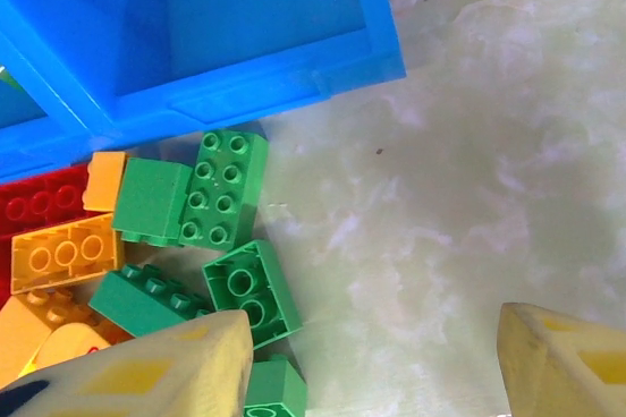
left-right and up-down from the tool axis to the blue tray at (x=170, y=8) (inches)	left: 5.1; up: 1.6
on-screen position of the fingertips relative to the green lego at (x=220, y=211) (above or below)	below
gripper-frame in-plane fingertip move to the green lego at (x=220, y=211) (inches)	left: 3.0; down: 1.9
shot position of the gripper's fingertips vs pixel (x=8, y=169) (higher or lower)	lower
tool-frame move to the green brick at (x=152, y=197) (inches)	left: 4.4; down: 1.6; forward: 4.9
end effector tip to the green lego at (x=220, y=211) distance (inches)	6.0
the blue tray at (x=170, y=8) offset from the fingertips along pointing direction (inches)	9.1
